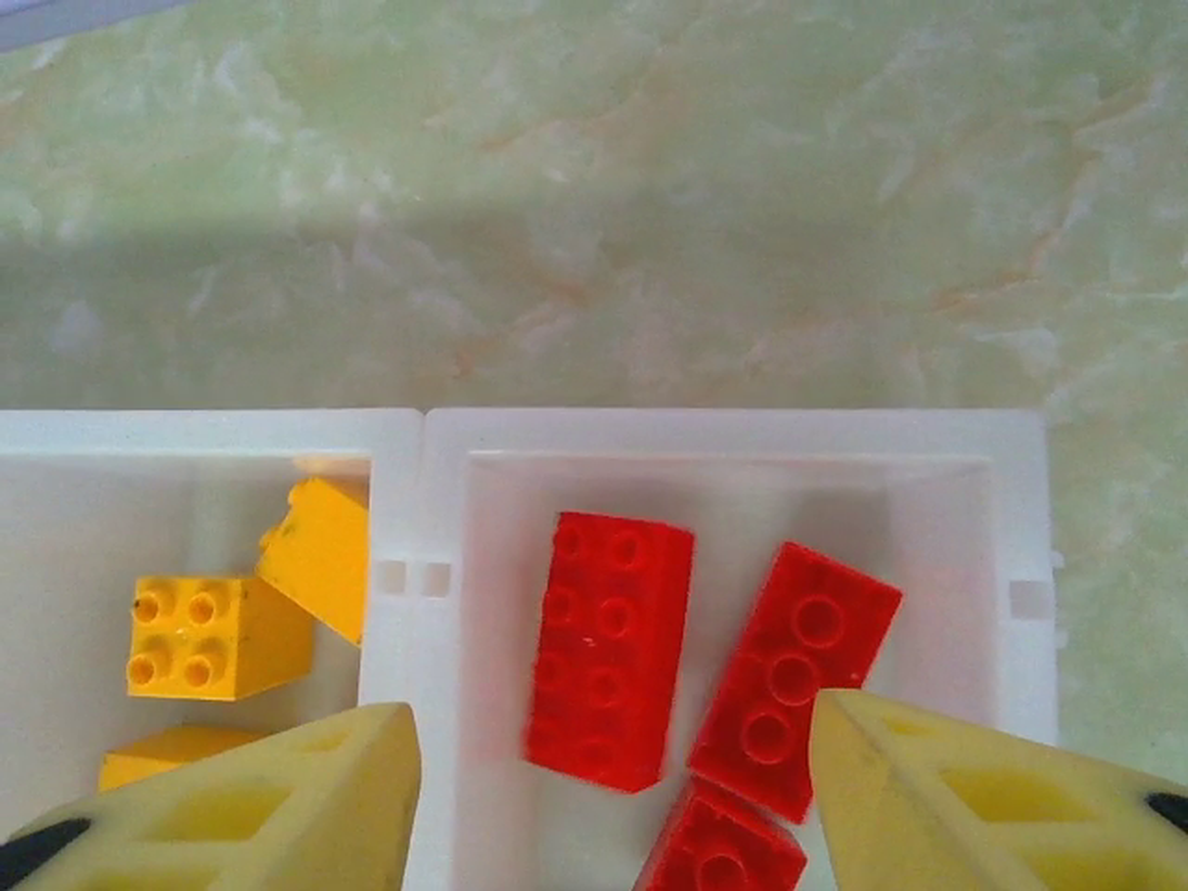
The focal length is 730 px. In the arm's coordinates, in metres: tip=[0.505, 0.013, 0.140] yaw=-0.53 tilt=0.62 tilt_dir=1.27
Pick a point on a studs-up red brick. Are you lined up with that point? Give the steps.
Studs-up red brick: at (613, 617)
Where the gripper would land if it went straight down: (668, 650)
Gap right in the image: about -0.014 m
Gap up in the image: about 0.008 m
Image right, in the arm's axes = (cos(yaw), sin(yaw)) = (cos(-0.53), sin(-0.53)) = (0.863, -0.506)
Image up, in the arm's axes = (-sin(yaw), cos(yaw)) = (0.506, 0.863)
Move = gap right * image right + gap up * image up = -0.014 * (0.863, -0.506) + 0.008 * (0.506, 0.863) = (-0.008, 0.014) m
Goal = tip + move = (0.505, 0.013) + (-0.008, 0.014) = (0.497, 0.027) m
Distance to move = sqrt((-0.008)^2 + 0.014^2) = 0.016 m
Lined up (within 0.02 m)? 0.016 < 0.02, so yes
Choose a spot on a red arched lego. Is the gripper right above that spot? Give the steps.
Red arched lego: at (715, 845)
Where the gripper would land if it went straight down: (668, 650)
Gap right in the image: about 0.009 m
Gap up in the image: about -0.049 m
Image right, in the arm's axes = (cos(yaw), sin(yaw)) = (cos(-0.53), sin(-0.53)) = (0.863, -0.506)
Image up, in the arm's axes = (-sin(yaw), cos(yaw)) = (0.506, 0.863)
Move = gap right * image right + gap up * image up = 0.009 * (0.863, -0.506) + (-0.049) * (0.506, 0.863) = (-0.017, -0.047) m
Goal = tip + move = (0.505, 0.013) + (-0.017, -0.047) = (0.488, -0.034) m
Distance to move = sqrt((-0.017)^2 + (-0.047)^2) = 0.050 m
Lined up (within 0.02 m)? 0.050 >= 0.02, so no
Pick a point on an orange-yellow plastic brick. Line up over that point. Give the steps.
Orange-yellow plastic brick: at (212, 639)
Where the gripper would land if it went straight down: (668, 650)
Gap right in the image: about -0.120 m
Gap up in the image: about 0.004 m
Image right, in the arm's axes = (cos(yaw), sin(yaw)) = (cos(-0.53), sin(-0.53)) = (0.863, -0.506)
Image up, in the arm's axes = (-sin(yaw), cos(yaw)) = (0.506, 0.863)
Move = gap right * image right + gap up * image up = -0.120 * (0.863, -0.506) + 0.004 * (0.506, 0.863) = (-0.102, 0.064) m
Goal = tip + move = (0.505, 0.013) + (-0.102, 0.064) = (0.403, 0.077) m
Distance to move = sqrt((-0.102)^2 + 0.064^2) = 0.120 m
Lined up to begin with (within 0.02 m)? 0.120 >= 0.02, so no
